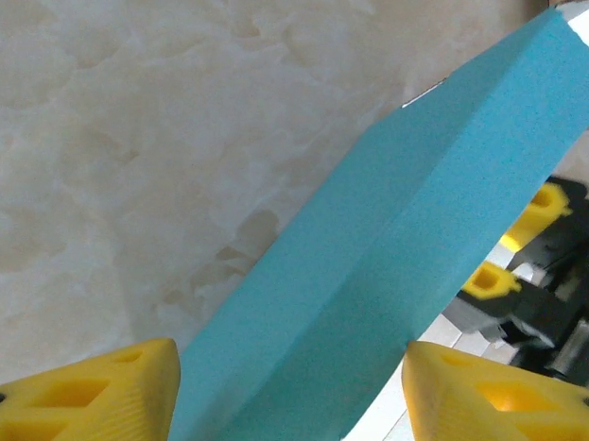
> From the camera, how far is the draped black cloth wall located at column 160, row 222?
There isn't a draped black cloth wall in this view.
